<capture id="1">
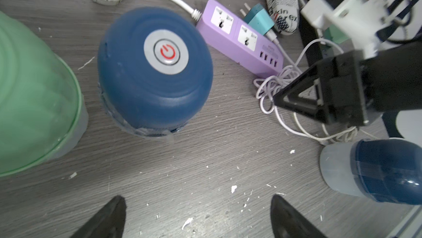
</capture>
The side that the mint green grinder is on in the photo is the left.
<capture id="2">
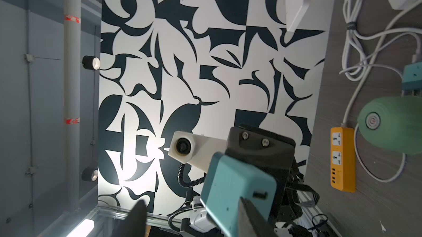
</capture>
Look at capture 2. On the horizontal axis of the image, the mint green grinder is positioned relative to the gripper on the right.
